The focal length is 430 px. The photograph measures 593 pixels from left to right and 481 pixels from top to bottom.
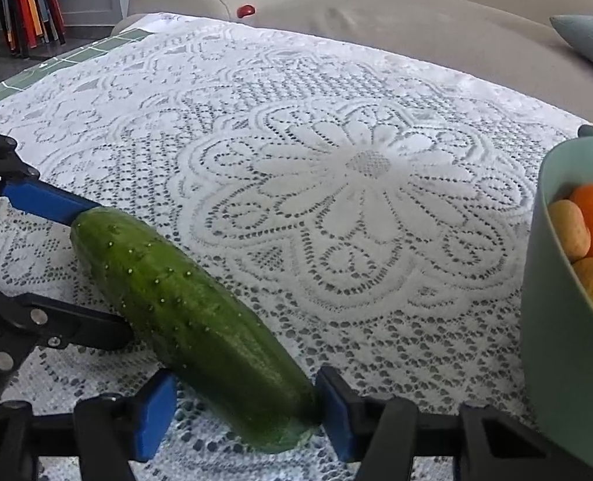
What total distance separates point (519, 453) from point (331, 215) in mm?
192

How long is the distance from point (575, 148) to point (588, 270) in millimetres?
63

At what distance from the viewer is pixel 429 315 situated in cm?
19.7

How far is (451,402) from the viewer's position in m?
0.163

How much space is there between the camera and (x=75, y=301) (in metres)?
0.197

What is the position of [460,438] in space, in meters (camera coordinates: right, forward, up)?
(0.034, 0.077, -0.039)

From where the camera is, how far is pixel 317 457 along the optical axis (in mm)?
145

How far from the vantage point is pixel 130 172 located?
28.8cm

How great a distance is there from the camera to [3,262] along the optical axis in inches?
8.57

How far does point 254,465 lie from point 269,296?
0.083 m

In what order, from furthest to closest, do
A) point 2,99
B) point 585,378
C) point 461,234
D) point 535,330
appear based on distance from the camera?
1. point 2,99
2. point 461,234
3. point 535,330
4. point 585,378

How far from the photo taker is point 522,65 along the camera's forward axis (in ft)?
1.712

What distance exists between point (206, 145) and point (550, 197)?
0.770 ft

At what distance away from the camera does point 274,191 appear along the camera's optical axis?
10.60 inches

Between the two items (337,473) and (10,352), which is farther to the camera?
(337,473)

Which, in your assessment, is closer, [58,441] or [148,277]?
[58,441]

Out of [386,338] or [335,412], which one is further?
[386,338]

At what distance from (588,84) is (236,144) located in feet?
1.786

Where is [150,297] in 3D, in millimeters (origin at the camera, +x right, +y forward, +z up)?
(-49, 140, -19)

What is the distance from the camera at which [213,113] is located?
355 millimetres

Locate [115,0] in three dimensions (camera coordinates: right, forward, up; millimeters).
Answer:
(-940, 1976, 1343)

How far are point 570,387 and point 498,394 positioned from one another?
6.1cm

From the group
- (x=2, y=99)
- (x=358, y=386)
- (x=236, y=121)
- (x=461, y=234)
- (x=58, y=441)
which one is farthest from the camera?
(x=2, y=99)
